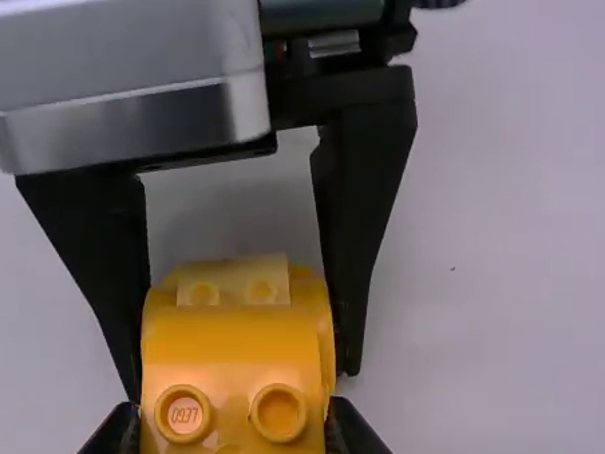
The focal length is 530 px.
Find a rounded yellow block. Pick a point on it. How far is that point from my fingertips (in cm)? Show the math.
Where the fingertips would meet: at (235, 431), depth ≈ 9.5 cm
Rounded yellow block: at (230, 372), depth ≈ 9.2 cm
Forward = object depth - fingertip depth = 9.2 - 9.5 = -0.3 cm
Right of the fingertips ≈ -0.1 cm
Down from the fingertips ≈ -1.2 cm
Distance = √(forward² + right² + down²) = √((-0.3)² + (-0.1)² + (-1.2)²) = 1.2 cm
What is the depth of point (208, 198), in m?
0.221
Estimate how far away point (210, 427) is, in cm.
8.8
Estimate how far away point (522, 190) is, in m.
0.206
